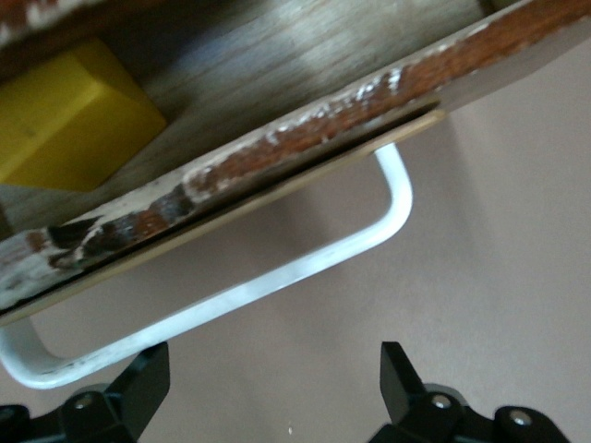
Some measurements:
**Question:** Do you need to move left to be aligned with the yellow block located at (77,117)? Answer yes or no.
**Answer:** Yes

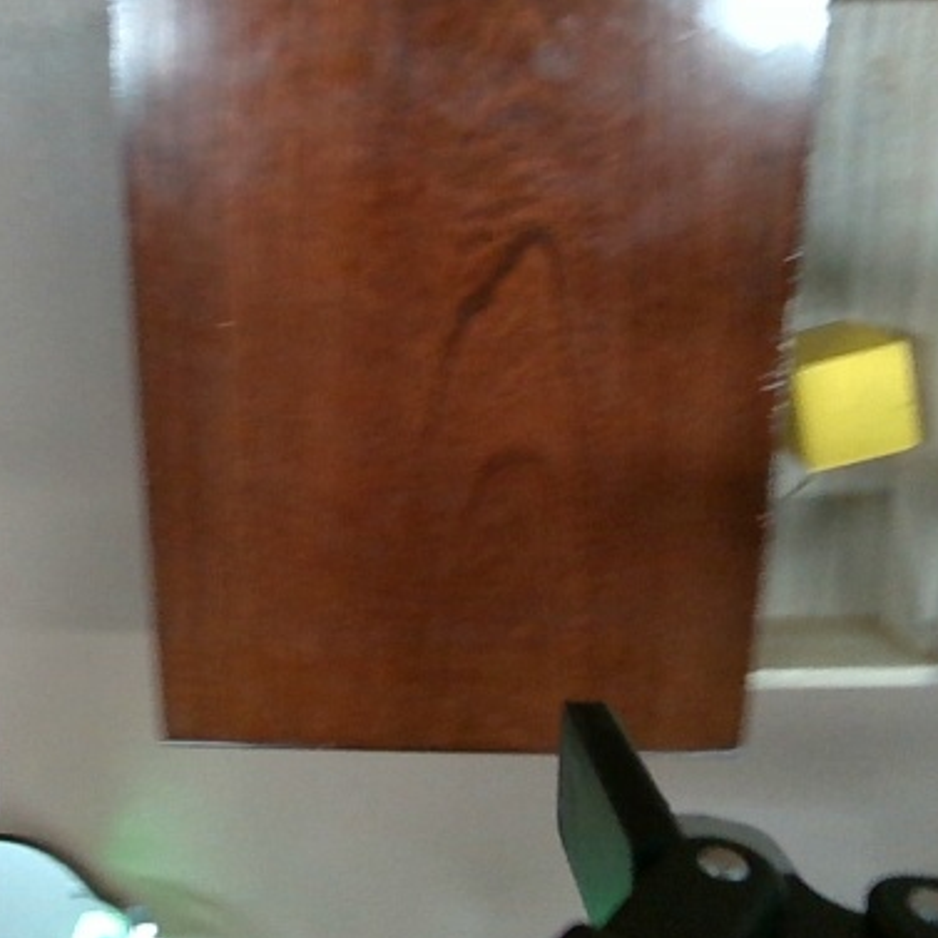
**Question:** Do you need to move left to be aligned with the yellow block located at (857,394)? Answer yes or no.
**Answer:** No

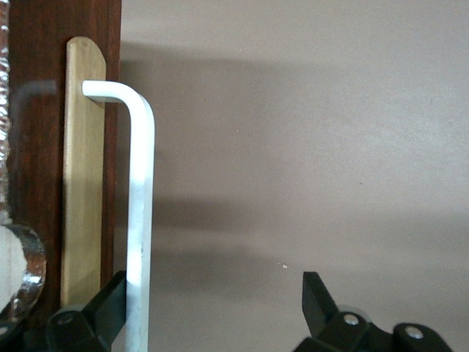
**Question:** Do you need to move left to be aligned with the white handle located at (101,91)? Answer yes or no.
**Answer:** Yes

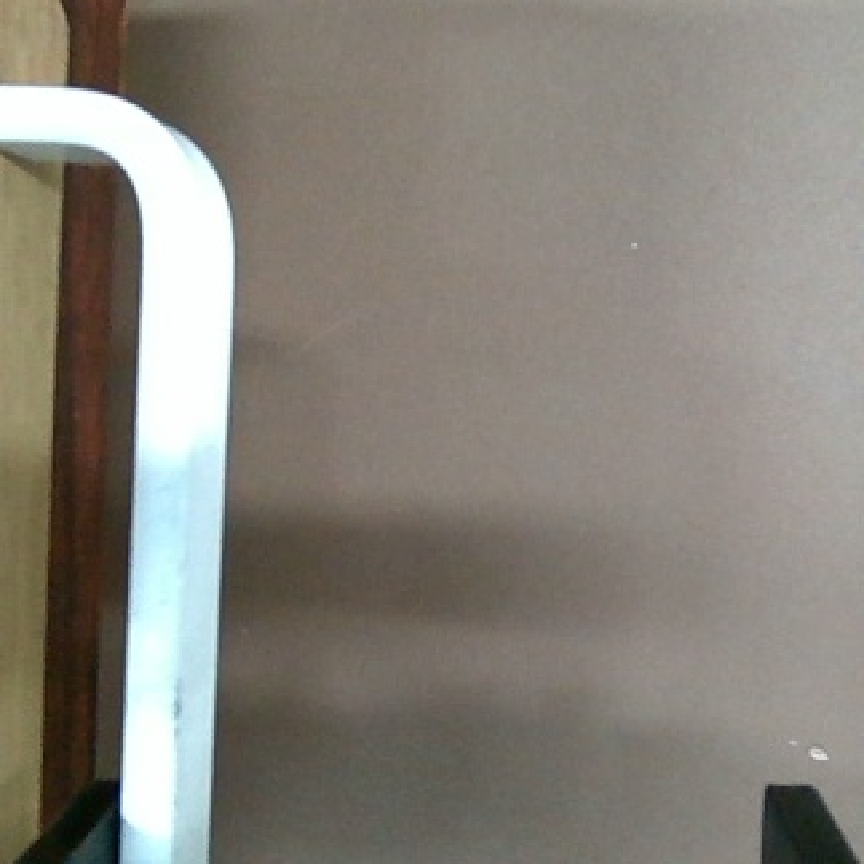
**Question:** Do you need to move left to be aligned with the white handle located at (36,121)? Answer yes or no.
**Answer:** Yes

